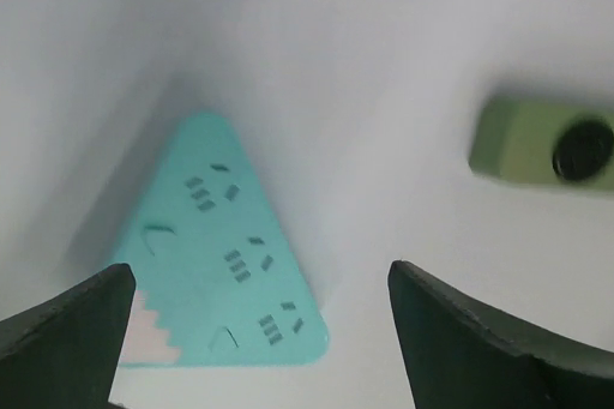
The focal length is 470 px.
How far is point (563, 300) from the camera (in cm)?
31.2
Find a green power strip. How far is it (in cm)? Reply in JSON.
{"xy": [533, 142], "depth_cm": 24.4}
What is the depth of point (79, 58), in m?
0.230
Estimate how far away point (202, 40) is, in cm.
23.5
